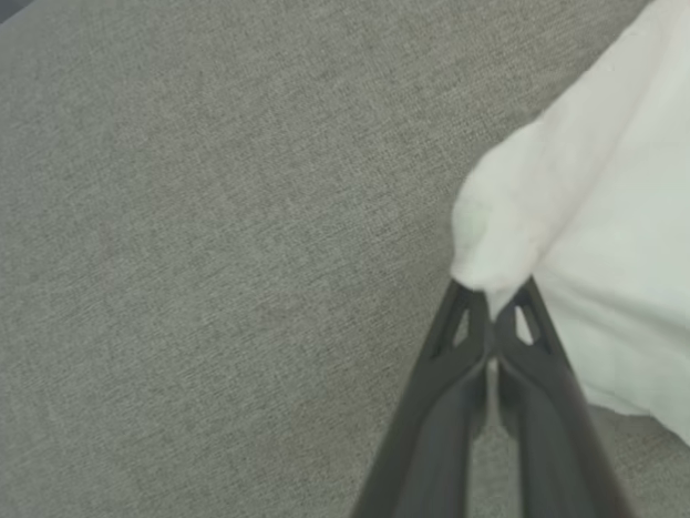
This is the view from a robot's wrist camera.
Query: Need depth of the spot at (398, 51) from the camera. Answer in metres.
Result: 0.177 m.
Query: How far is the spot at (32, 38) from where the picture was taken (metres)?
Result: 0.245 m.
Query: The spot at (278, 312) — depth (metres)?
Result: 0.186 m.
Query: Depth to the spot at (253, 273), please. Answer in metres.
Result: 0.190 m.
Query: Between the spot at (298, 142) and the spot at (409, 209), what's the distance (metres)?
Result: 0.045 m.
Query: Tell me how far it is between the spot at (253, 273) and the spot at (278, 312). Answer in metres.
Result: 0.016 m.
